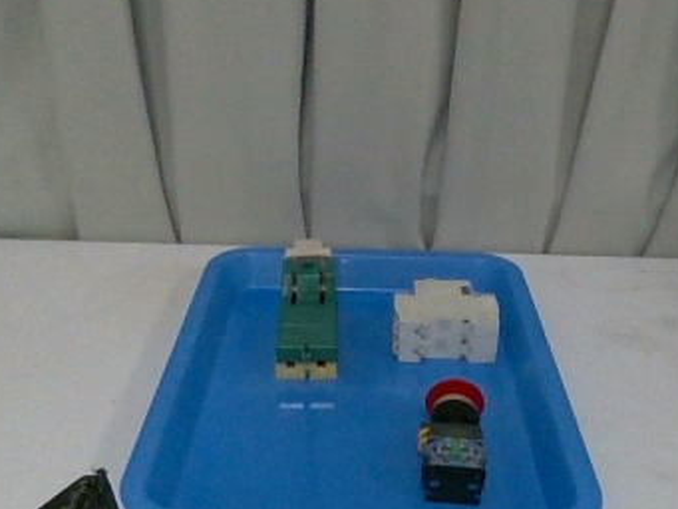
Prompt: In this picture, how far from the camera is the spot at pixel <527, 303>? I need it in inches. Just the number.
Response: 24.3

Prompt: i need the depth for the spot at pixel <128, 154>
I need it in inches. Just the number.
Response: 27.8

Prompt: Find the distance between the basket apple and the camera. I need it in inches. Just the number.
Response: Not in the image.

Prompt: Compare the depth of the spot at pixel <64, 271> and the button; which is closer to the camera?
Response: button

